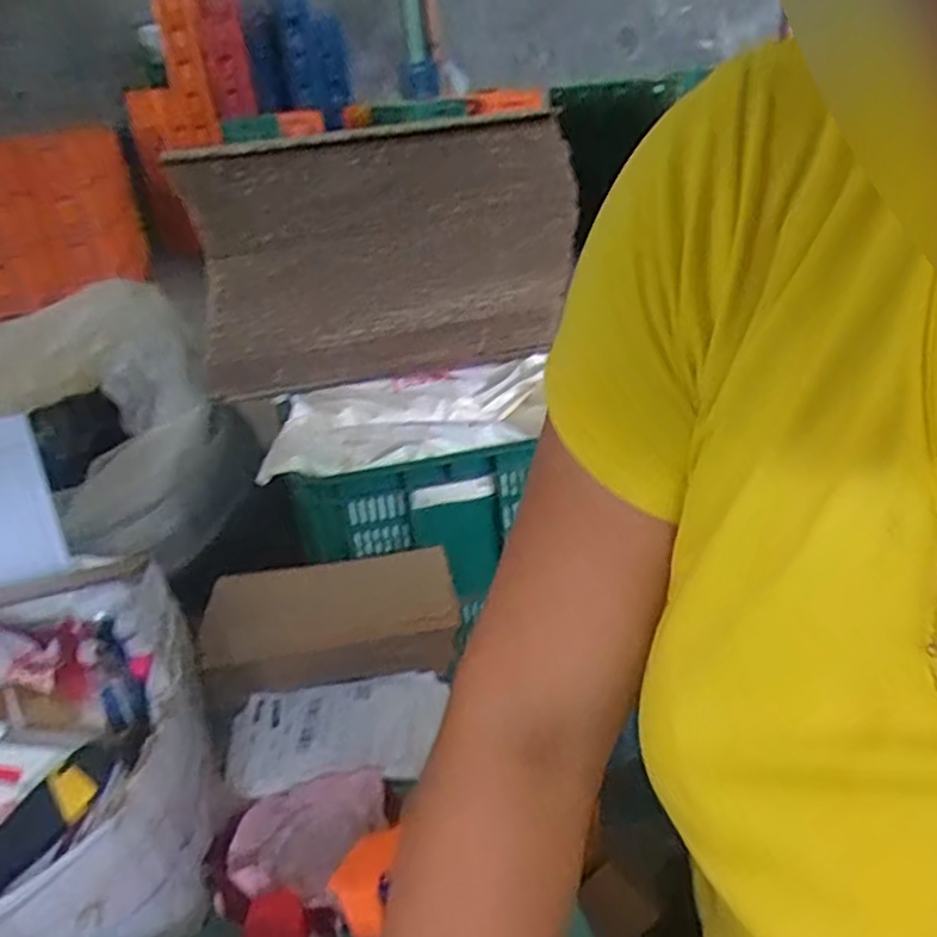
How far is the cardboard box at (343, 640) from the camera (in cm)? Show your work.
Edge pixels: (198, 652), (458, 602)
Real size: about 28.4 cm
Size in the image = sqrt((458 - 198)^2 + (652 - 602)^2) = 265 px
Focal length: about 740 px
Distance from the camera = focal length * real size / size in the image = 740 * 28.4 / 265 = 79.3 cm
